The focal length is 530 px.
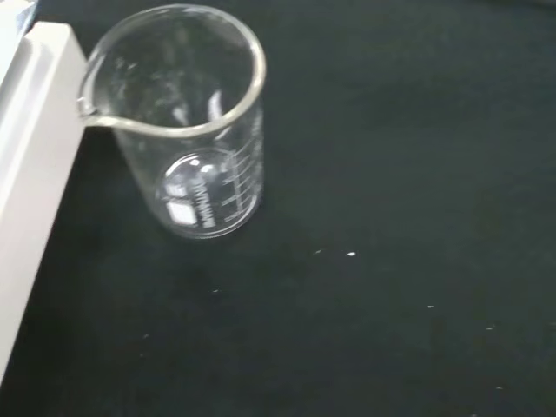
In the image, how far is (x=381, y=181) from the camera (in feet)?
0.983

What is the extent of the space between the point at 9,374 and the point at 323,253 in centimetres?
16.0

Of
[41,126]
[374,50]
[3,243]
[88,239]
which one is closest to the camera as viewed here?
[3,243]

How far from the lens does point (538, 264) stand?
0.916ft

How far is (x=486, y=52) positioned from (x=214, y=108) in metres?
0.192

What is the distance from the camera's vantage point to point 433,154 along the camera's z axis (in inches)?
12.15

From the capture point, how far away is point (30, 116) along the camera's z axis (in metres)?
0.248

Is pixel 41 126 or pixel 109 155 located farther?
pixel 109 155

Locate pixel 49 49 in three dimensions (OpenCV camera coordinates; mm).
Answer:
(-114, -79, 264)

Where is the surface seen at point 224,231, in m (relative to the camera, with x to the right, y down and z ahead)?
(-0.030, 0.012, 0.279)

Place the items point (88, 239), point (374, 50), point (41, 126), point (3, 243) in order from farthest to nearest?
point (374, 50), point (88, 239), point (41, 126), point (3, 243)

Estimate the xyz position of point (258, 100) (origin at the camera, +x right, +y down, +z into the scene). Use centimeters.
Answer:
(-0.9, -4.5, 21.7)

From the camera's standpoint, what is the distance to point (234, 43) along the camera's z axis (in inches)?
9.07

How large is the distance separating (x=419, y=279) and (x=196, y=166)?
0.129m

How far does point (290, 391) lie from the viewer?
0.810 feet

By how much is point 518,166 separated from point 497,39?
0.320ft

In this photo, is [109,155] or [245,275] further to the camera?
[109,155]

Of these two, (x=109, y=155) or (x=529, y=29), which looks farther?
(x=529, y=29)

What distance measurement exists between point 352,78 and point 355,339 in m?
0.163

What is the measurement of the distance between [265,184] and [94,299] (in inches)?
4.22

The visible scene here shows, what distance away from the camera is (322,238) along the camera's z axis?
0.927 feet

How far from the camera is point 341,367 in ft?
0.828

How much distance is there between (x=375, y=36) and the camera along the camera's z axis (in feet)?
1.147
